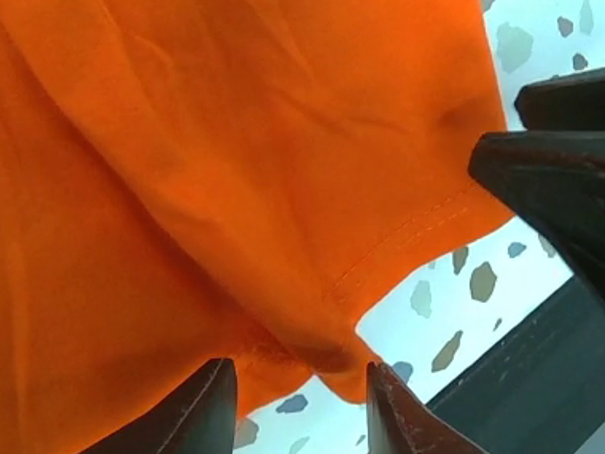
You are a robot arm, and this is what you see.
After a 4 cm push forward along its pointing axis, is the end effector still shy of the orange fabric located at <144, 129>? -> no
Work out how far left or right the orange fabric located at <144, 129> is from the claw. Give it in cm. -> left 2.9
